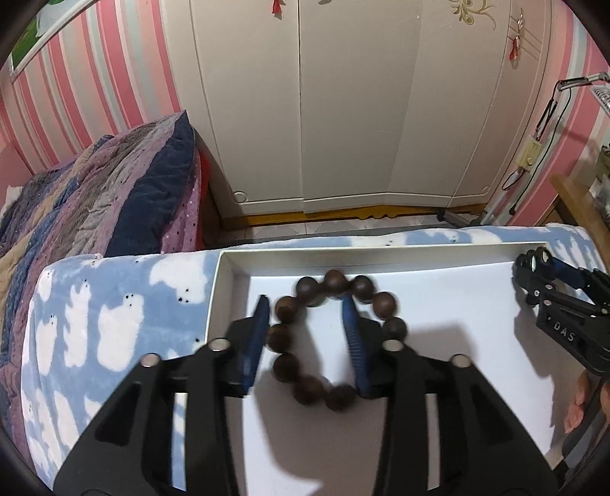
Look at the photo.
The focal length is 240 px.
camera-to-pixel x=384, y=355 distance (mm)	74
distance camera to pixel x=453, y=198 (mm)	1074
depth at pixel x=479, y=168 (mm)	906
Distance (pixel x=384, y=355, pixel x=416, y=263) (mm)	109
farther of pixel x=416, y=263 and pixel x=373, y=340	pixel x=416, y=263
